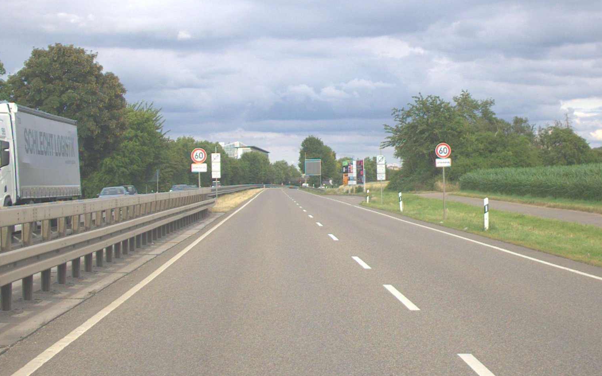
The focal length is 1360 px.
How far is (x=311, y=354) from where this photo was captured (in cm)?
1177

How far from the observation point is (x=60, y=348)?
11.9m

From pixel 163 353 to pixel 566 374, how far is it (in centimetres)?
343

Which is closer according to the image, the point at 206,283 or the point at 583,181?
the point at 206,283

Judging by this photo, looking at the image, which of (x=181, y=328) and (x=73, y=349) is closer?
(x=73, y=349)

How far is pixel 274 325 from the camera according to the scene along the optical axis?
14127mm

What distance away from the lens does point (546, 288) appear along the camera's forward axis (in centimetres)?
1920

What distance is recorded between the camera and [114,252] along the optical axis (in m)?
23.6

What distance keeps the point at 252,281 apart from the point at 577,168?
55102 millimetres

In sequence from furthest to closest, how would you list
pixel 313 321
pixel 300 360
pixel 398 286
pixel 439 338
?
pixel 398 286 > pixel 313 321 > pixel 439 338 > pixel 300 360

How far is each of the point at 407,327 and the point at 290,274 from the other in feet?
24.8

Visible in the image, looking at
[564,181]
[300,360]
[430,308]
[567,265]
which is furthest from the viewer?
[564,181]

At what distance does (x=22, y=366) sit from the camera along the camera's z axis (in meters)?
10.8

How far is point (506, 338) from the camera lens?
518 inches

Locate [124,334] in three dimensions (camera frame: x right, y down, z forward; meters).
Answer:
(-1.70, 1.40, 13.11)

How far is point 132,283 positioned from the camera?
19672 mm

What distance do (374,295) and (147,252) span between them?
10.4 metres

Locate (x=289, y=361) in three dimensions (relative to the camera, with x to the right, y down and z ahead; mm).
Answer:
(-94, 1428, 11274)

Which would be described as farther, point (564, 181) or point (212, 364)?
point (564, 181)

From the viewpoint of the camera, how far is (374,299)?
1710 centimetres

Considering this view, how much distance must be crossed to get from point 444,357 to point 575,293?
7279 millimetres

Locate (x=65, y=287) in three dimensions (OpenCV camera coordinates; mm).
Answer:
(-3198, 1338, 18507)

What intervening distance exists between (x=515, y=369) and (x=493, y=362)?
0.34 m
